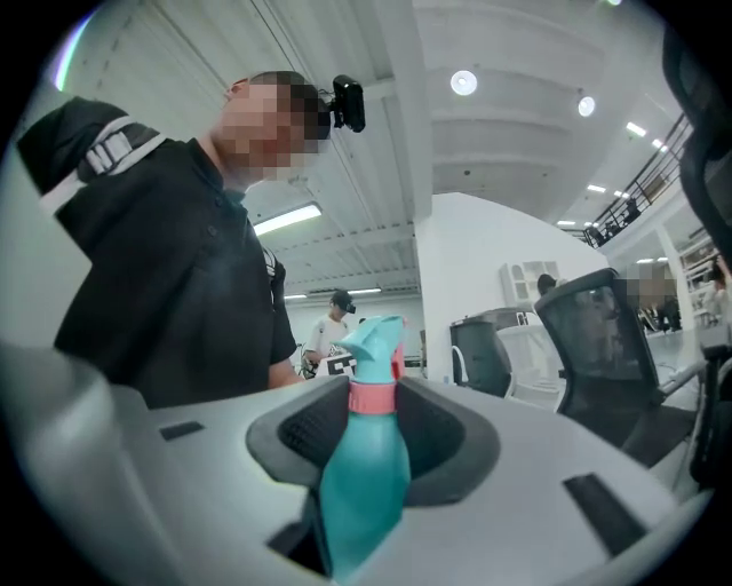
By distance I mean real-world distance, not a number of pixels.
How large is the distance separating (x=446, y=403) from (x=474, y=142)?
4.37 meters

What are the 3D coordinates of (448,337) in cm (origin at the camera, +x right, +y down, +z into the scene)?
(76.2, 45.9, 162.3)

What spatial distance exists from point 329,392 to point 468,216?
3.36m

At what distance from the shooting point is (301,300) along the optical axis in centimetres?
531.1

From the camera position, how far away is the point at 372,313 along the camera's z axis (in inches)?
192.38

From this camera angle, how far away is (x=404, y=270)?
4208 mm

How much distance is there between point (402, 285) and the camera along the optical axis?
4.70 m

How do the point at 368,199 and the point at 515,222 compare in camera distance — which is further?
the point at 515,222

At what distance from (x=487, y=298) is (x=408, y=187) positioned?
74.32 inches

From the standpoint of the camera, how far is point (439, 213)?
2.78m

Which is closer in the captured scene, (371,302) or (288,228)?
(288,228)

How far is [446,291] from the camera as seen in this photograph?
175.3 cm

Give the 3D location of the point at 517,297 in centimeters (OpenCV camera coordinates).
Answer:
(204.6, 8.1, 203.2)

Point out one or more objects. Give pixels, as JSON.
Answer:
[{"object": "black shirt", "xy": [173, 299]}]

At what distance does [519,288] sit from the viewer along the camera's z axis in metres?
2.05

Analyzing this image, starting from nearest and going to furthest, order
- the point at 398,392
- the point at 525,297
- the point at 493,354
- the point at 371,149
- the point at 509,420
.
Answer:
the point at 509,420
the point at 398,392
the point at 493,354
the point at 371,149
the point at 525,297

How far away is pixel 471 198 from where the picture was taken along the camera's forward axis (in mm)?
2752

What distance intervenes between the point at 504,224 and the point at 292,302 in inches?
232.49
